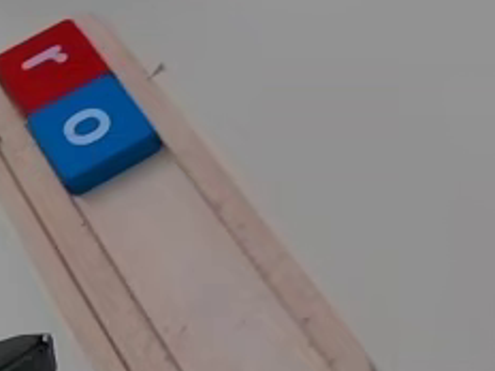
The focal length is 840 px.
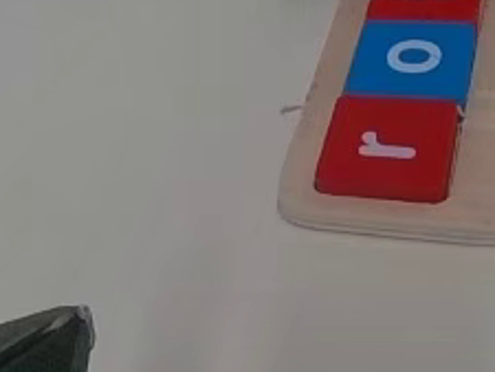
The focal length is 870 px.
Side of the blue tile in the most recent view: right.
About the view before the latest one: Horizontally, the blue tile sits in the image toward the left.
